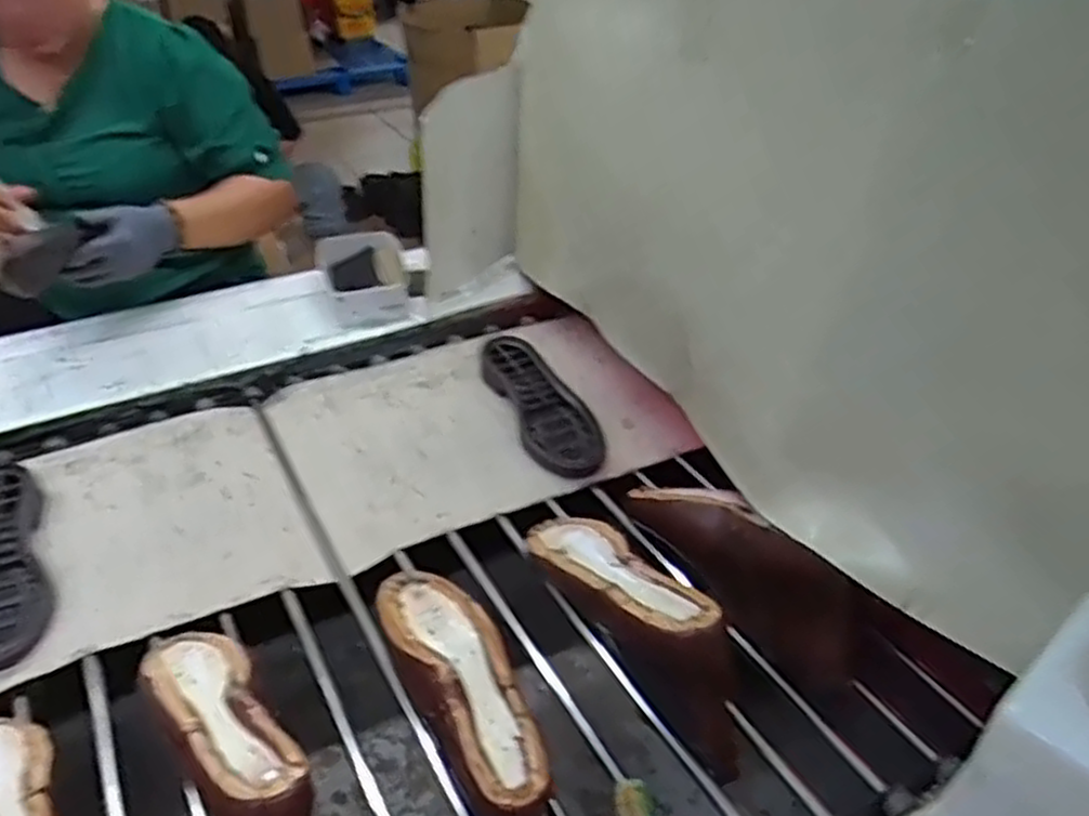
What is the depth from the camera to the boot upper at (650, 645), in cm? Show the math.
Opposite edges: (533, 526), (738, 775)
Actual size parallel to the image plane ≈ 28.5 cm
Size in pixels = √((738 − 533)² + (775 − 526)²) = 323 px
Focal length ≈ 820 px
Depth = focal length × actual size / size in pixels = 820 × 28.5 / 323 = 72.4 cm
